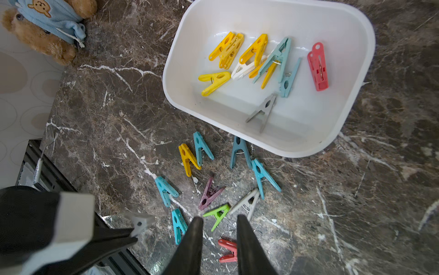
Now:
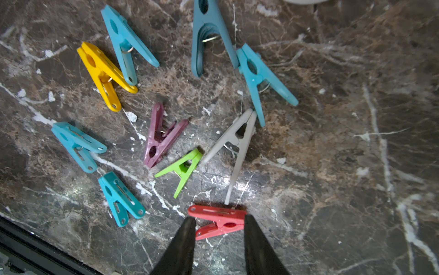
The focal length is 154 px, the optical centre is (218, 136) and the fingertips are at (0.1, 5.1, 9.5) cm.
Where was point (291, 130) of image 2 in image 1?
[279, 204]
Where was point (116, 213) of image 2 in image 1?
[176, 235]
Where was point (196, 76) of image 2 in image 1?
[231, 166]
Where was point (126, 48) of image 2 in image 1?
[200, 149]
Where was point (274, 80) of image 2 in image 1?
[269, 177]
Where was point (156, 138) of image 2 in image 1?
[207, 194]
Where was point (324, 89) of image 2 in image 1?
[296, 185]
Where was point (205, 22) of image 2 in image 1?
[238, 148]
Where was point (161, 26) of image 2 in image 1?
[218, 141]
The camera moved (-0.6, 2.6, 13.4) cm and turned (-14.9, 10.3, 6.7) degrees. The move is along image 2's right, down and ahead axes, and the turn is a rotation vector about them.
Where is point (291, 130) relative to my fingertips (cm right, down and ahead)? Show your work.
Same point in image 1: (279, 204)
Lens distortion: small
Corrected for the turn = (279, 204) rotated by (14.9, -10.3, -6.7) degrees = (250, 153)
Parallax in x = 250 - 291 = -41 px
Pixels from centre = 250 - 218 = 32 px
Depth = (focal length · move right - pixels from centre · move ahead) / parallax = (154 · (-0.6) - 32 · 13.4) / (-41) = (-92.4 - 428.8) / (-41) = -521.2 / (-41) = 12.7 cm
Right of the camera = (x - centre x) · depth / focal length = (291 - 218) · 12.7 / 154 = 6.0 cm
Down from the camera = (y - centre y) · depth / focal length = (130 - 136) · 12.7 / 154 = -0.5 cm
From the fingertips = (right, down, depth) - fingertips = (6.0, -0.5, 12.7) - (0.1, 5.1, 9.5) = (5.9, -5.6, 3.2) cm
Between the fingers? no
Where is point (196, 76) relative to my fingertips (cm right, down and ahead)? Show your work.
Same point in image 1: (231, 166)
Lens distortion: small, but non-square pixels can throw off triangulation
Depth ≈ 11.8 cm
Right of the camera ≈ -1.7 cm
Down from the camera ≈ -4.3 cm
From the fingertips = (right, down, depth) - fingertips = (-1.7, -4.3, 11.8) - (0.1, 5.1, 9.5) = (-1.8, -9.4, 2.3) cm
Between the fingers? no
